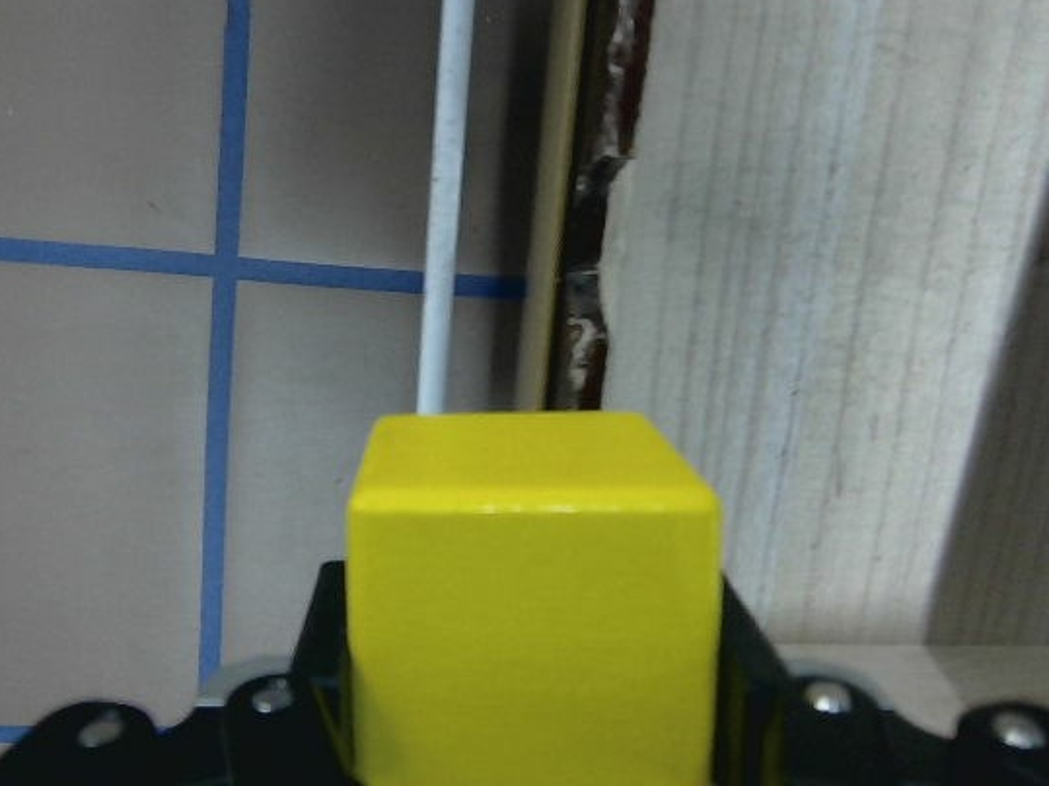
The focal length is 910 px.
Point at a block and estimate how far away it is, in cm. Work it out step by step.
Position in the image: (536, 551)
Edge pixels: (349, 599), (719, 599)
Span in the image = 719 - 349 = 370 px
True span ≈ 5.0 cm
Distance = focal length · true span / span in the image = 910 · 5.0 / 370 = 12.3 cm
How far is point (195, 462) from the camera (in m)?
0.426
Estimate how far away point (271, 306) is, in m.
0.410
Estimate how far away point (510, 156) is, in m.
0.403
